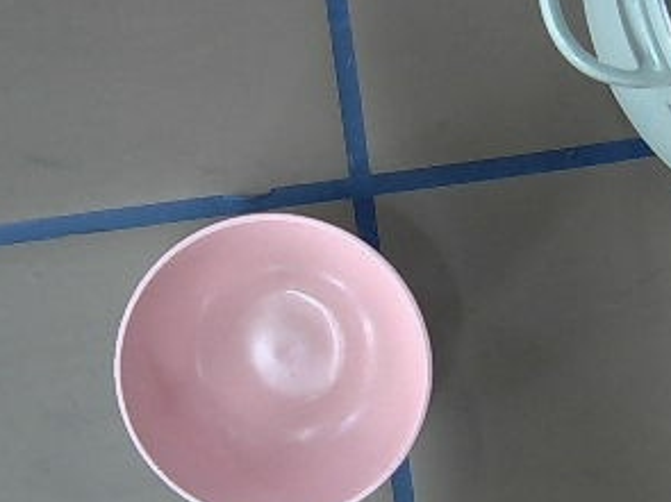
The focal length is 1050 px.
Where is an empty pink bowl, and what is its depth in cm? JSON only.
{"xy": [274, 371], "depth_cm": 49.5}
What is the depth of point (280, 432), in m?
0.49
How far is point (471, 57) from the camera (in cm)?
48.7
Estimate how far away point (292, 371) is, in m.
0.50
